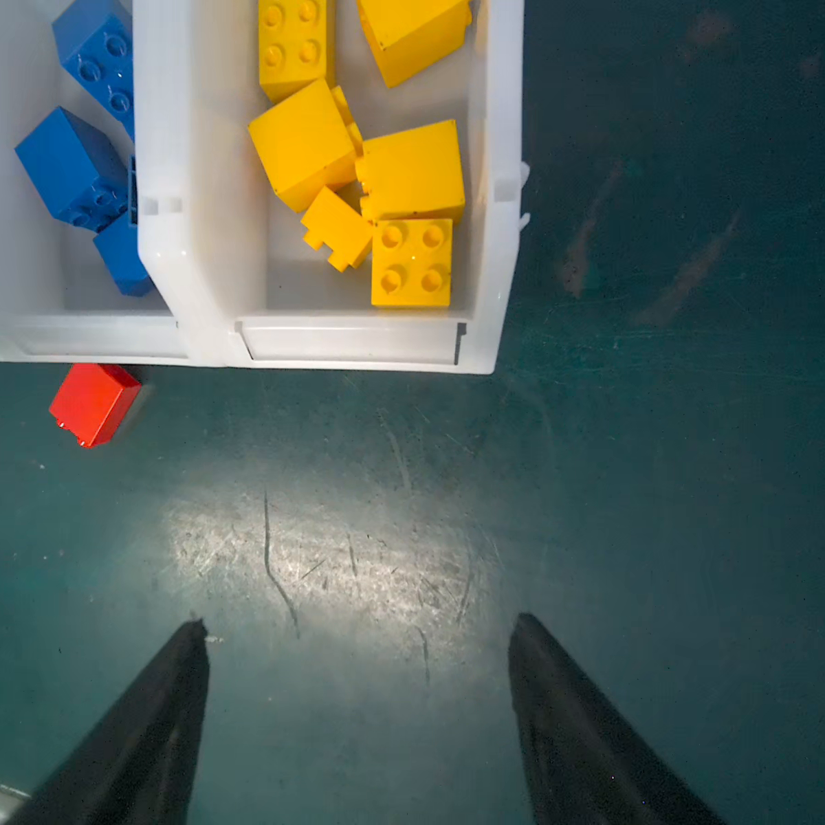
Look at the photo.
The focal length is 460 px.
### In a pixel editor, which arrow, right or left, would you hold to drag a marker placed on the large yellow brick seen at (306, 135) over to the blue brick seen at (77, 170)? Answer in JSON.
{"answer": "left"}

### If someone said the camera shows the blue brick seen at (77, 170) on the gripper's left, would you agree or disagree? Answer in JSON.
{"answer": "agree"}

